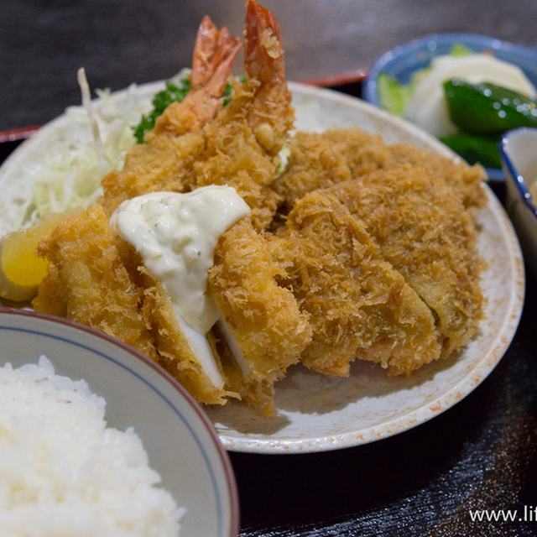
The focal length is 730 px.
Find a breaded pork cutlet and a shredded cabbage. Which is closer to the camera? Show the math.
Breaded pork cutlet: pixel (362, 161), depth ≈ 34.4 cm
Shredded cabbage: pixel (86, 152), depth ≈ 38.6 cm
Compare the depths: 34.4 < 38.6
Answer: breaded pork cutlet
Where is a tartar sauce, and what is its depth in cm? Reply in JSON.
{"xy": [180, 242], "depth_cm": 28.7}
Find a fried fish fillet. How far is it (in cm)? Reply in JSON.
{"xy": [424, 241], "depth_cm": 31.4}
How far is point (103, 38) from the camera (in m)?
0.52
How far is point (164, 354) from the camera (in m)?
0.29
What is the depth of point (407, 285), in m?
0.31
